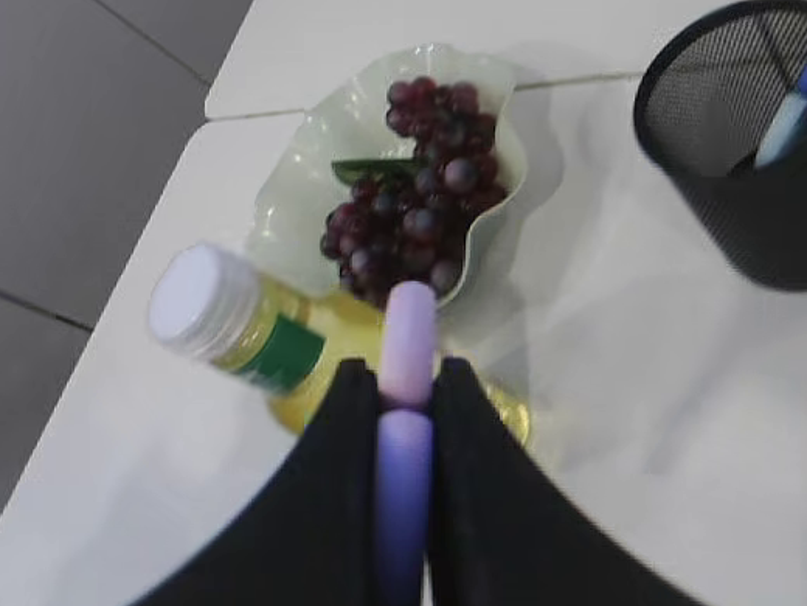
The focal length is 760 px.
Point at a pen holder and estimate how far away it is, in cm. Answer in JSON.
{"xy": [804, 219], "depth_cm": 30.1}
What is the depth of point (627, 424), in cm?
36.9
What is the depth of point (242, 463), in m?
0.527
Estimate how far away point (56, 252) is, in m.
1.129
